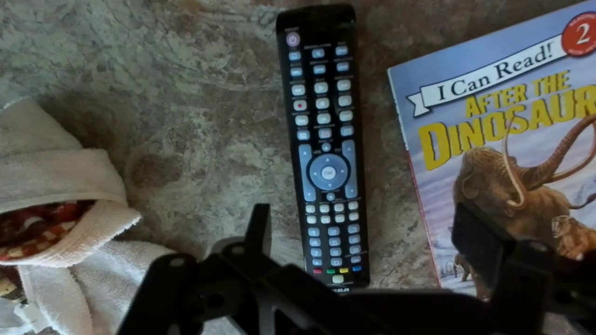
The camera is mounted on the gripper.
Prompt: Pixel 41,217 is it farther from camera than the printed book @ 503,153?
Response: no

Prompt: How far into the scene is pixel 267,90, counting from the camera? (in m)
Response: Around 0.234 meters.

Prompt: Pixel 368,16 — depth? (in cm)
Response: I'd estimate 21.6 centimeters.

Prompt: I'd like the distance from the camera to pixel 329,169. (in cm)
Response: Roughly 22.1 centimeters.

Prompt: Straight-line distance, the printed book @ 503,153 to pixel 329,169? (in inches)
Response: ~4.9 inches

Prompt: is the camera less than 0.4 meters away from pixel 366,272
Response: yes

